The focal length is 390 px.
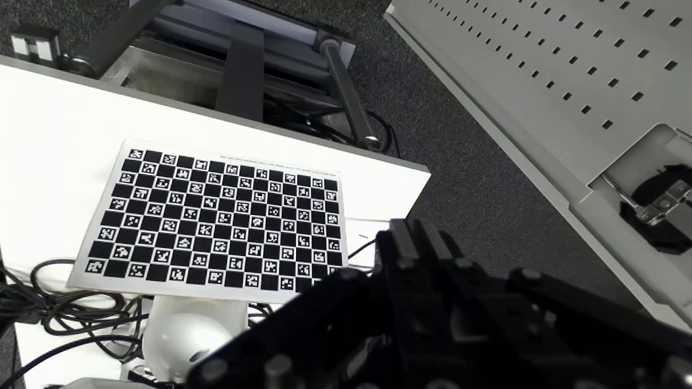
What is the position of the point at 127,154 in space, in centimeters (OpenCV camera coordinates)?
(-28.0, -5.1, 49.5)

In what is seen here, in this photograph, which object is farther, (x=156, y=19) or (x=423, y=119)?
(x=423, y=119)

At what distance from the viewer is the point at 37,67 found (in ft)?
1.490

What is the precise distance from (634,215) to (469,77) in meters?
0.386

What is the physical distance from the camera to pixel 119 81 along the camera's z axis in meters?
0.848

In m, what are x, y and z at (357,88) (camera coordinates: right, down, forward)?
(0.039, -0.358, 1.332)

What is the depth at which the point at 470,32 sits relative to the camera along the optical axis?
0.745m

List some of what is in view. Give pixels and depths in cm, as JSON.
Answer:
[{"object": "white table", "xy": [47, 135], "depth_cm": 49.0}, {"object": "checkered marker board", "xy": [208, 221], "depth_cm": 47.6}]

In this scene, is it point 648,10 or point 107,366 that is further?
point 107,366

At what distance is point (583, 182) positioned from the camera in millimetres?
457

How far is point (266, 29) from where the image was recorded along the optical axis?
109.8 cm

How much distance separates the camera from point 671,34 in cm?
43.4

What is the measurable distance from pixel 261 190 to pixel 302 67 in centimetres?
73.1

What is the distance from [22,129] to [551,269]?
2.357m

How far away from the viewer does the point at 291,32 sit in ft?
3.637

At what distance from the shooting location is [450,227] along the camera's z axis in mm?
1843

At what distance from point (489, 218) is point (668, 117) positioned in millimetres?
1491
